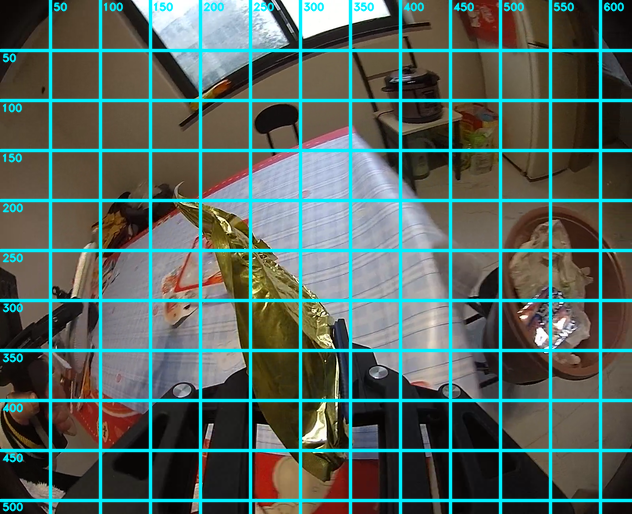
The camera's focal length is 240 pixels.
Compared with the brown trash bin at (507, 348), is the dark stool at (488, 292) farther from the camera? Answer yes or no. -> Yes
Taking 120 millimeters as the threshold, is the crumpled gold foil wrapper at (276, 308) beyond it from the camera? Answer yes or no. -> No
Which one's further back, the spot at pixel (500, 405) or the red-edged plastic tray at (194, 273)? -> spot at pixel (500, 405)
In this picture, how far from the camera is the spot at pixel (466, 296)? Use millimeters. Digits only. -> 261
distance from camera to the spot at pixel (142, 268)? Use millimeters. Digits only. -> 618
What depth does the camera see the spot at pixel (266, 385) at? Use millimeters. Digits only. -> 64
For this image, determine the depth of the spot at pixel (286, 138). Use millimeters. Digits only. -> 1319
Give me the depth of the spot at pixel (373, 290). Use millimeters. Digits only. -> 264
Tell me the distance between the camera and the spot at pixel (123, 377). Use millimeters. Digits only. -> 385
